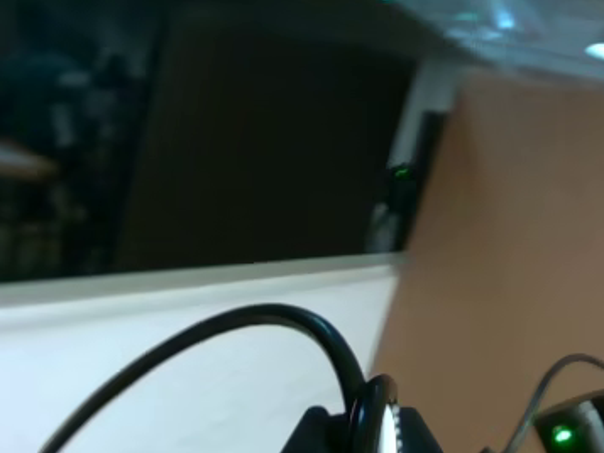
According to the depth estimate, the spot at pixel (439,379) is 102.3 cm from the camera.
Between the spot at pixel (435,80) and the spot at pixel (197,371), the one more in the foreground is the spot at pixel (197,371).
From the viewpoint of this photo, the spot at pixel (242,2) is 70.3 cm away.
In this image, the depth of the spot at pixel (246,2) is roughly 70.7 cm.
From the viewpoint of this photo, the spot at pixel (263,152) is 80.7 cm away.
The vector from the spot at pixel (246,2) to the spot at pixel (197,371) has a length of 47.9 cm.
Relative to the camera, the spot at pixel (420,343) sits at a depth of 105.3 cm.
